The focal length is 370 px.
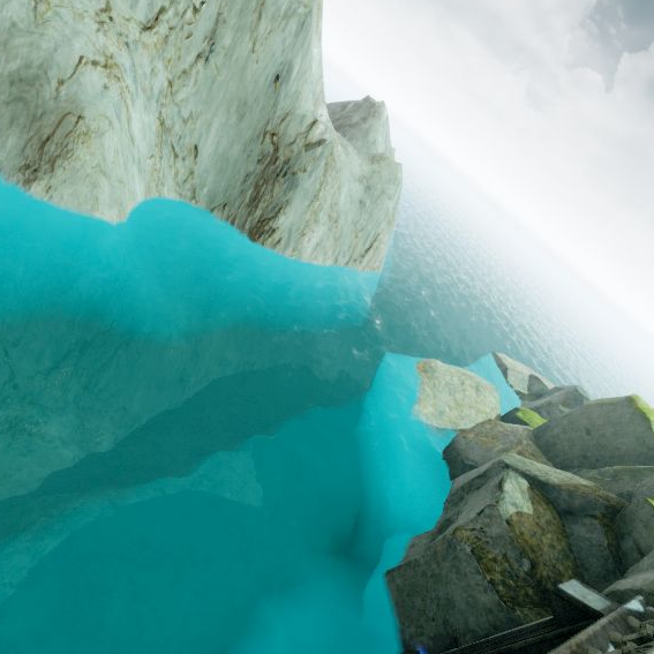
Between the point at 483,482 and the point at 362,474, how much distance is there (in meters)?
7.28

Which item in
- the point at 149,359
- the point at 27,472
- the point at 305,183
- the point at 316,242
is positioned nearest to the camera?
the point at 27,472

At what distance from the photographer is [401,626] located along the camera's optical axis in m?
9.49

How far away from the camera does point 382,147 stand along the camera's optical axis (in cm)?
3505

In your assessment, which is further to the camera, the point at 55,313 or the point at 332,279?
the point at 332,279

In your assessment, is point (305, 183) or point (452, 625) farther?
point (305, 183)

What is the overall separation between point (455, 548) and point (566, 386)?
71.9ft

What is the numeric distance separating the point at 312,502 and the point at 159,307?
36.1 feet

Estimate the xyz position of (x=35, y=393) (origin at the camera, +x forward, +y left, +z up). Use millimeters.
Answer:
(15667, 12097, -2802)

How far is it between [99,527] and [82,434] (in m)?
7.50

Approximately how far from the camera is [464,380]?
21.4m

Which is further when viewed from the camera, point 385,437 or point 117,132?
point 385,437

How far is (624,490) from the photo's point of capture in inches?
429

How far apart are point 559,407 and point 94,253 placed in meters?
27.8

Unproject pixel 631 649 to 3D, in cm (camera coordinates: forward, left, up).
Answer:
(450, -395, -418)

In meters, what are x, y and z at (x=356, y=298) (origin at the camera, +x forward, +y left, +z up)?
(27.75, -2.29, 2.14)

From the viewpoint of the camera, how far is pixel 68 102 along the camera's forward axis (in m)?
13.2

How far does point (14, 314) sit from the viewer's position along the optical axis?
558 inches

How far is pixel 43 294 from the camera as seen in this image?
14624 millimetres

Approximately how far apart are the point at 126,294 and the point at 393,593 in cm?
1500

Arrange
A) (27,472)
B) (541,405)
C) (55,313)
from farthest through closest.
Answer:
(541,405) > (55,313) > (27,472)

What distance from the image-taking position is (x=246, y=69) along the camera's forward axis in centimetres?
1746

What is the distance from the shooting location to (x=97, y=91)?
13648mm
